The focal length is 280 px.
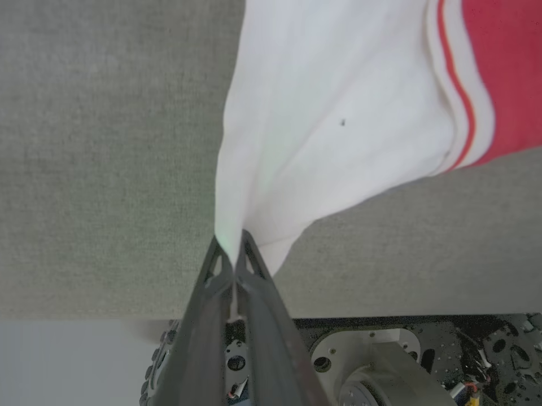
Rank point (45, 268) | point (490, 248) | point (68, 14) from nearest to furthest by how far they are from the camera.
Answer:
point (68, 14) → point (45, 268) → point (490, 248)

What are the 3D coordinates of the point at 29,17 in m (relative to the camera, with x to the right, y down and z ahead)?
(-0.100, -0.077, 0.096)

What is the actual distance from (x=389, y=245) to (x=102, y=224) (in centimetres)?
14.8

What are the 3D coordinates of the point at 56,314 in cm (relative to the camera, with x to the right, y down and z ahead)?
(-11.6, 6.1, 13.6)

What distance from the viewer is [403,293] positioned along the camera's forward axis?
16.6 cm

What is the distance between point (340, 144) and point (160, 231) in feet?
0.31

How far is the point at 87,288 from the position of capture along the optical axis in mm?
134

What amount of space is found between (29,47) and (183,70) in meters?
0.07

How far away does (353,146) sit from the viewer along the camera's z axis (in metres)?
0.12

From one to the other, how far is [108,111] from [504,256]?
221mm

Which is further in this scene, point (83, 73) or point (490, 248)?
point (490, 248)

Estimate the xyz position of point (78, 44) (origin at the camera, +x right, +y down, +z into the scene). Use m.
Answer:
(-0.080, -0.066, 0.102)

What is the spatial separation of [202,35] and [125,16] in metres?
0.03

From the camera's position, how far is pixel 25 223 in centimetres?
11.8

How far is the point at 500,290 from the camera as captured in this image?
0.574 feet

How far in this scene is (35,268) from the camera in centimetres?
12.5

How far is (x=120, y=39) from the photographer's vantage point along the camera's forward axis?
0.10m

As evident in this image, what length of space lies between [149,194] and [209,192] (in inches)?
1.14

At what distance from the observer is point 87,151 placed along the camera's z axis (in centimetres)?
11.5

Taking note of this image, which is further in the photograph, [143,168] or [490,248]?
[490,248]

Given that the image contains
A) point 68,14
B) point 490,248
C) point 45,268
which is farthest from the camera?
point 490,248

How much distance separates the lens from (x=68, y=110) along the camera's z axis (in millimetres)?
108

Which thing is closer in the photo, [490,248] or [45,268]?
[45,268]
